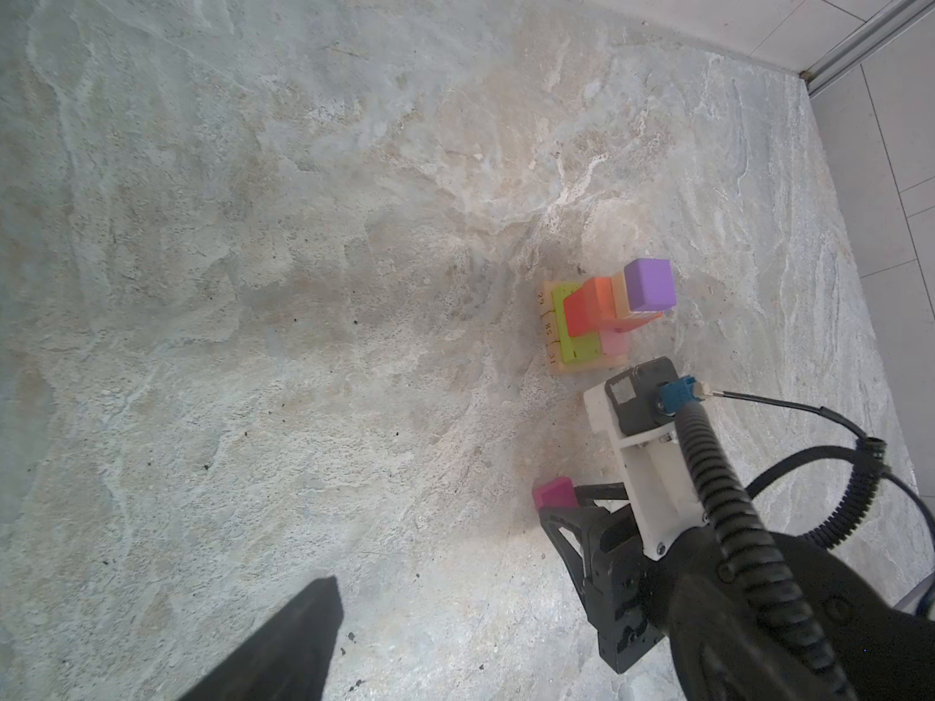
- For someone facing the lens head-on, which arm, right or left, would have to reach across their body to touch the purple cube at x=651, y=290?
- Right.
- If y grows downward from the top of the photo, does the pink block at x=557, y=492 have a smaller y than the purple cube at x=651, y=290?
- No.
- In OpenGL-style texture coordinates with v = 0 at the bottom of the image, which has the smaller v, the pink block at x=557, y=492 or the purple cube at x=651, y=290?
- The pink block.
